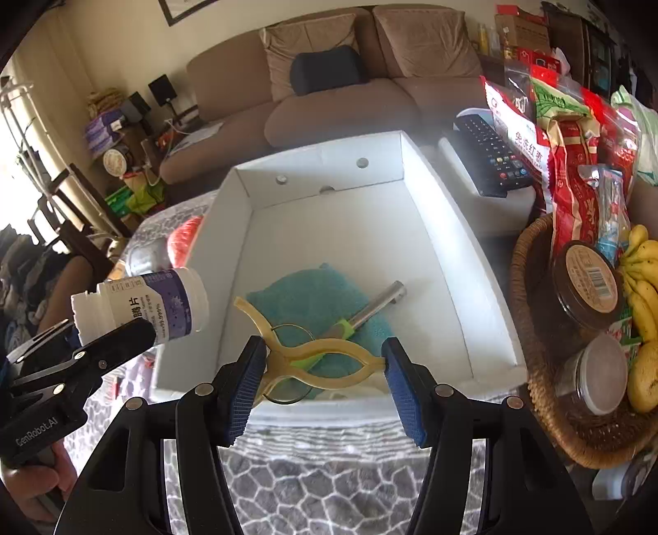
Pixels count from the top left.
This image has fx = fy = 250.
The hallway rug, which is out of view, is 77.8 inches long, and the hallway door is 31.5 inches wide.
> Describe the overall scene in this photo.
A gripper reaches towards an open white box holding a teal cloth and a few household tools, set on a surface with a grey and white pattern. A basket of jars, snack packets and bananas sits to the right, and a hand at the left works a second gripper beside a white and purple bottle. A brown sofa with cushions fills the background of what looks like a living room.
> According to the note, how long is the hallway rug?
The hallway rug is 77.8 inches long.
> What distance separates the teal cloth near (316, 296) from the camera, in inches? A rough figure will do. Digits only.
12
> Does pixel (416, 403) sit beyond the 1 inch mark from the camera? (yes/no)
Yes.
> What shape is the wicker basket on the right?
Rounded, like a shallow bowl
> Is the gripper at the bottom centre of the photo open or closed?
The gripper is open, with its two jaws spread apart.
